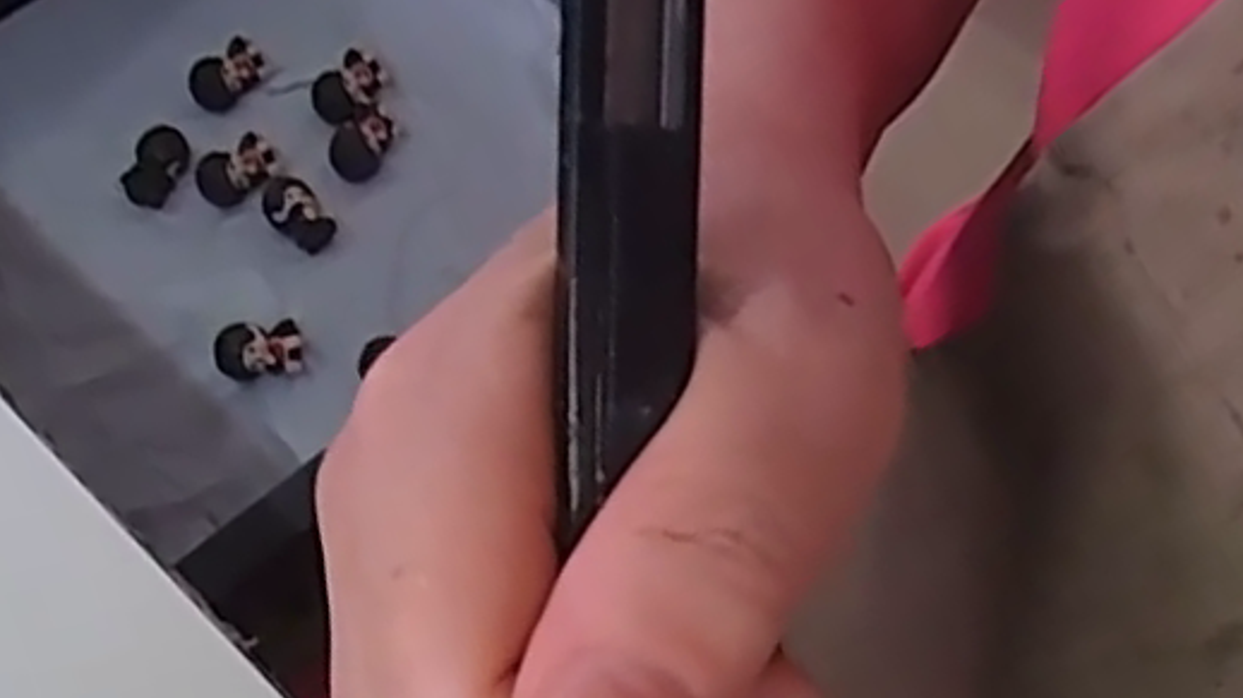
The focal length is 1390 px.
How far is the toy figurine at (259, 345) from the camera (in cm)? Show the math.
Endpoints: (213, 354), (305, 346)
Actual size ~ 4.2 cm
Size in the image = sqrt((305 - 213)**2 + (354 - 346)**2) = 92 px
Depth = focal length * actual size / size in the image = 1390 * 4.2 / 92 = 63.5 cm
